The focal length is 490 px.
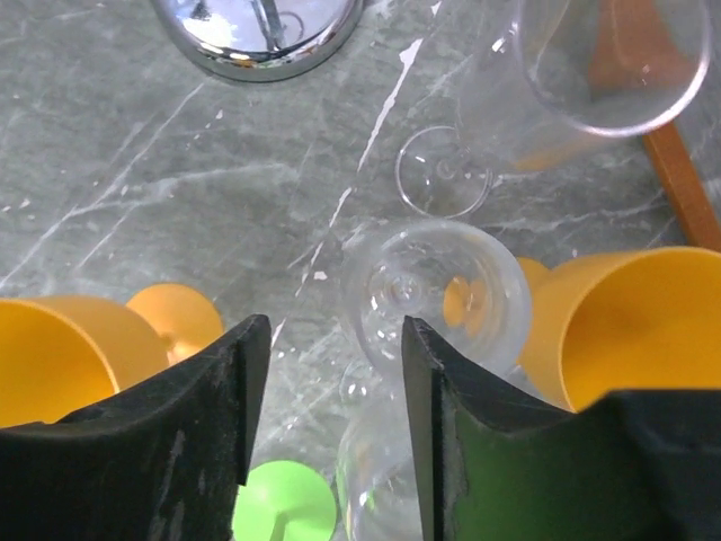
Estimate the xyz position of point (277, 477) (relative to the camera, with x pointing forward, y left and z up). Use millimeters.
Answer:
(334, 57, -142)

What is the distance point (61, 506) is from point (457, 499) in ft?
0.171

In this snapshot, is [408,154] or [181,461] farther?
[408,154]

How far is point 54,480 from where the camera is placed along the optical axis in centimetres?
4.8

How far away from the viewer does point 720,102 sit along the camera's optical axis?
343 mm

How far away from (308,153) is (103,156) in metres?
0.139

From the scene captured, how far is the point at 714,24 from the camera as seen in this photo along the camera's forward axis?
0.339m

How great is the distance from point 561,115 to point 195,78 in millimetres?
271

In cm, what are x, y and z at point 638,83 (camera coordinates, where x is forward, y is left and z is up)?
(13.5, -7.7, 5.1)

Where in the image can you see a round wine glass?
(436, 293)

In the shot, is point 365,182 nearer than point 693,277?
No

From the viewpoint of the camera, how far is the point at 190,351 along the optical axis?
1.076 feet

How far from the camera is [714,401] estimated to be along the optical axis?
0.112 ft

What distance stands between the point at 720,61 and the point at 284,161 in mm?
313

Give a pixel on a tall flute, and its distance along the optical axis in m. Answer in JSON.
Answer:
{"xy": [611, 56], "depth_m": 0.137}

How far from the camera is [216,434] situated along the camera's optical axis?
9.2cm

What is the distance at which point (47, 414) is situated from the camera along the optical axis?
222 millimetres

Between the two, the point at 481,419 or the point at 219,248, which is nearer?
the point at 481,419

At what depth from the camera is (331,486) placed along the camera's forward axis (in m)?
0.338
